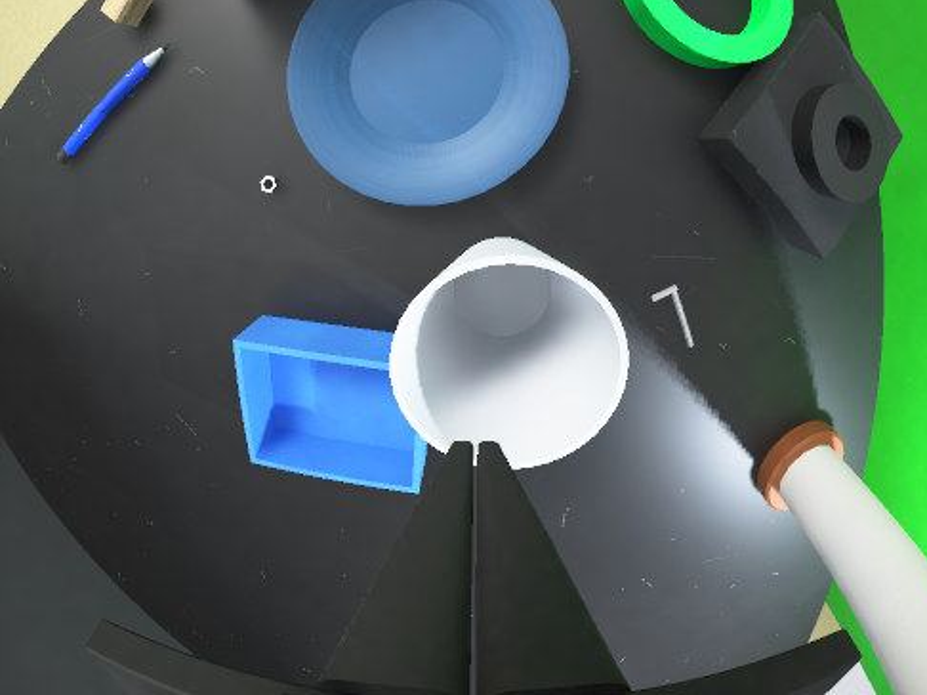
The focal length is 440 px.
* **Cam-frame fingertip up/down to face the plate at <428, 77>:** up
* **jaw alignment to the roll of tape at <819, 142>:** right: 179 millimetres; up: 89 millimetres
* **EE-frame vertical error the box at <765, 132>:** up: 90 millimetres
